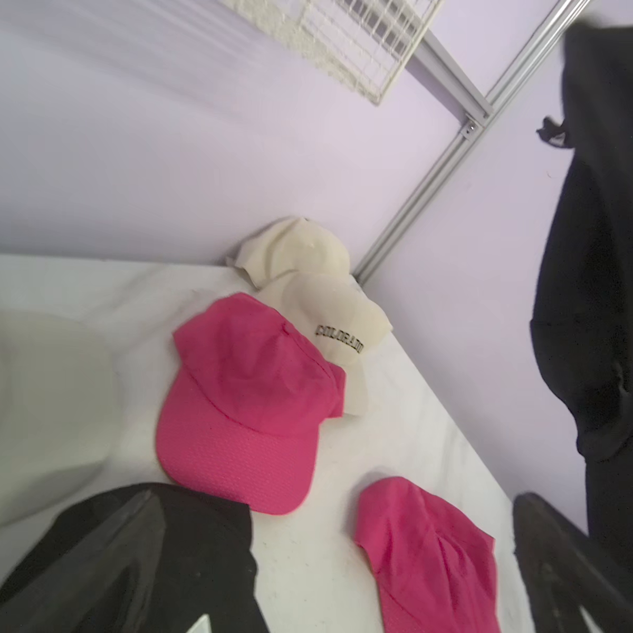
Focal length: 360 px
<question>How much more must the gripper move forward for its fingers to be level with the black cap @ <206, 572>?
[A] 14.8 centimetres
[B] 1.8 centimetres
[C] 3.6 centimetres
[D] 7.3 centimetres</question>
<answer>[D]</answer>
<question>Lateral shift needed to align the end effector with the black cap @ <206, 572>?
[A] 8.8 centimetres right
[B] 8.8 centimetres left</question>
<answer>[B]</answer>
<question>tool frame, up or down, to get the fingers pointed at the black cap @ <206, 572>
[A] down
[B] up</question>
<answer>[A]</answer>
